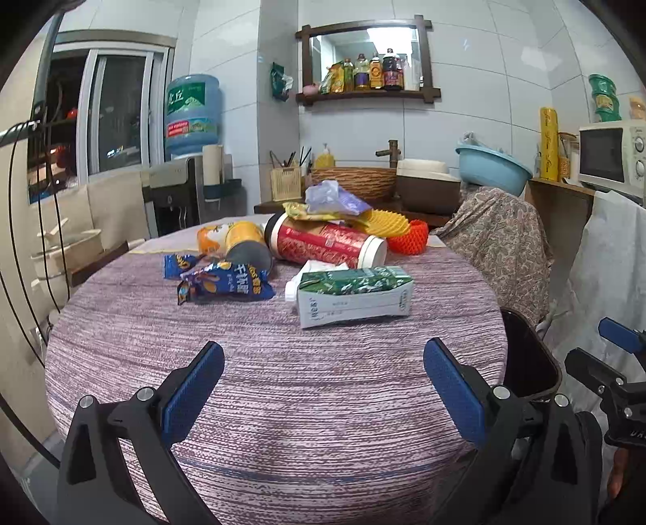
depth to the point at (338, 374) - 0.195 metres
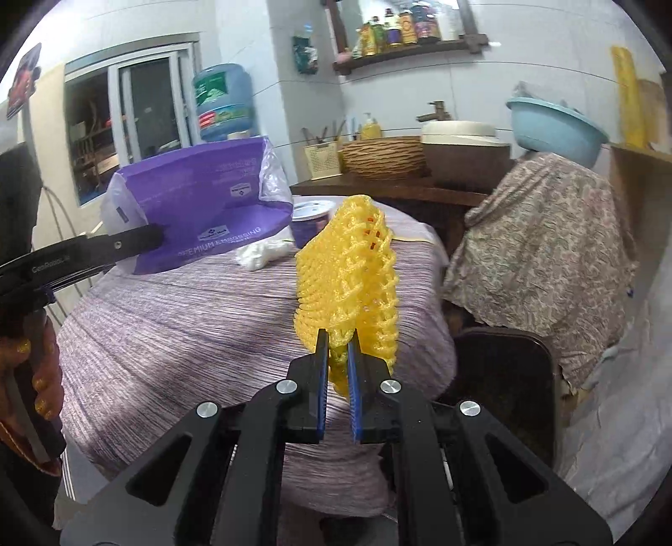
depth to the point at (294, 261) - 0.379 metres
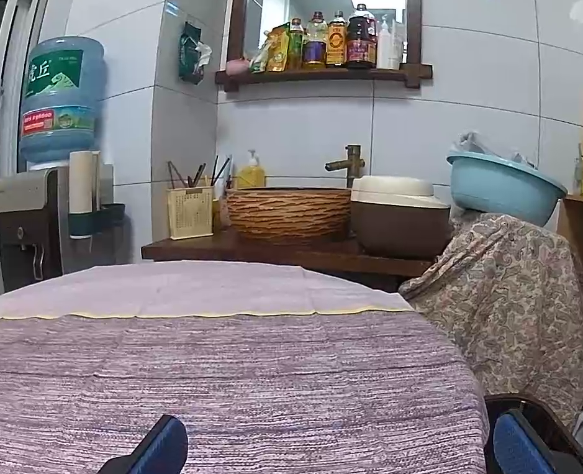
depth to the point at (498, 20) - 1.076 metres
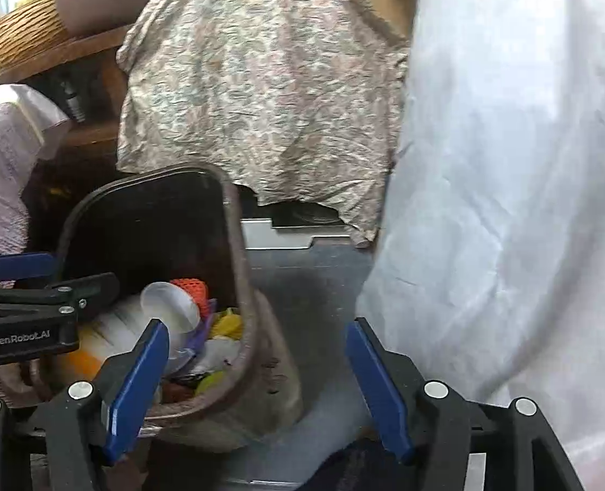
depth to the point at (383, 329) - 0.502 metres
